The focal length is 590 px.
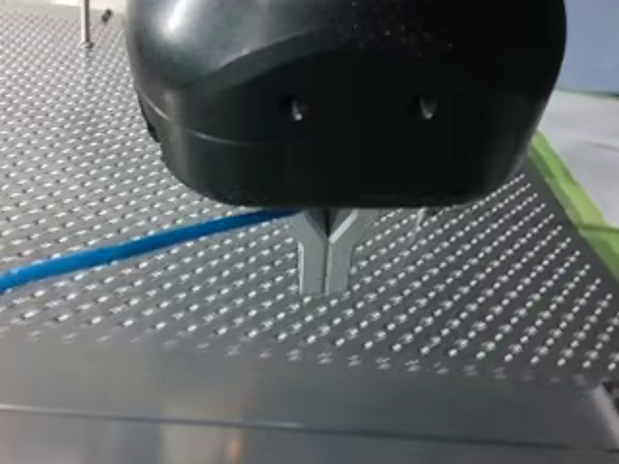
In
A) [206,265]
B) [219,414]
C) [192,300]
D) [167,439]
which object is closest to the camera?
[167,439]

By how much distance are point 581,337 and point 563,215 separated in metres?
0.19

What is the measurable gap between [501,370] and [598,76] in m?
0.83

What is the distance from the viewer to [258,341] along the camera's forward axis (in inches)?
14.89

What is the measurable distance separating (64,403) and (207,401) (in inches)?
3.05

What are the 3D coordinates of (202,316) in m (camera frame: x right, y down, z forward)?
(-0.072, 0.056, 0.387)

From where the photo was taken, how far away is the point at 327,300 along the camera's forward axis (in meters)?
0.42

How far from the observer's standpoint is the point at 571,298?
0.49 m

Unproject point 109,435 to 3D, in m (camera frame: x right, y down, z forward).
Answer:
(-0.105, 0.107, 0.301)

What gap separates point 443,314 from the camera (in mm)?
438

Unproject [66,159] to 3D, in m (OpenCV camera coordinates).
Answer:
(-0.216, -0.064, 0.516)

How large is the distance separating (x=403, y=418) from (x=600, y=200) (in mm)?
428

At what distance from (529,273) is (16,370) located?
39.8 cm

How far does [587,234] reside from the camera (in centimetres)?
58.3

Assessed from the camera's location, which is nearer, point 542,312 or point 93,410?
point 93,410

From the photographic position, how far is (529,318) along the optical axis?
0.46m

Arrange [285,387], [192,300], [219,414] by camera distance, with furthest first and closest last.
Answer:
[192,300] > [285,387] > [219,414]

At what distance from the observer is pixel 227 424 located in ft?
1.05

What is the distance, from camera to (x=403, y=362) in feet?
1.28

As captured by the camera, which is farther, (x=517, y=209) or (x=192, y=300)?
(x=517, y=209)

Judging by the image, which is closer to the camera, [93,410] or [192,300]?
[93,410]

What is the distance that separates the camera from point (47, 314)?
362 mm

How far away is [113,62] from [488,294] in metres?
0.52
